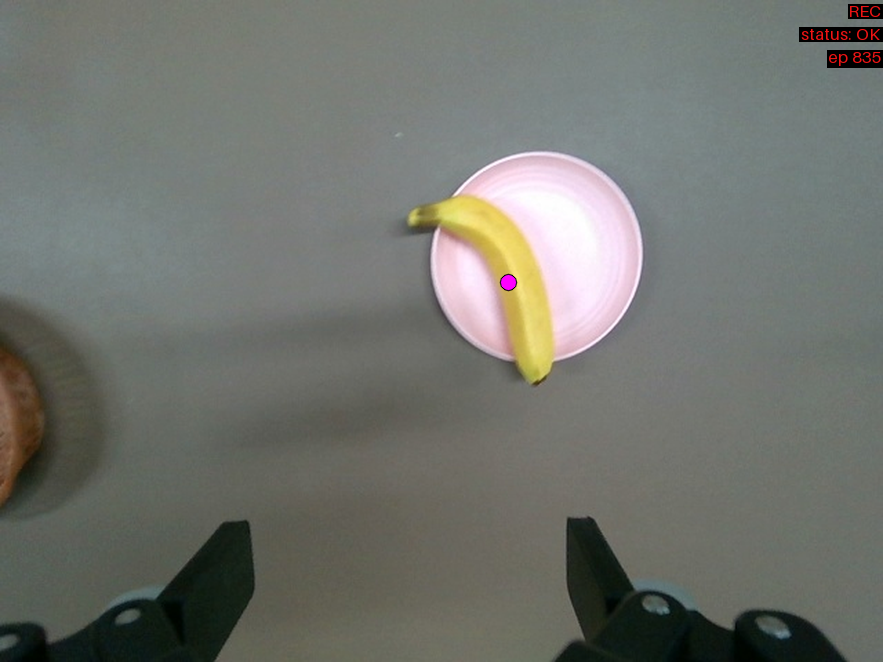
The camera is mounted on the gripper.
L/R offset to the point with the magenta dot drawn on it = Right 7.3 cm.
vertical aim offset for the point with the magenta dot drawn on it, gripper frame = Up 6.8 cm.
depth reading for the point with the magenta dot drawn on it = 49.9 cm.
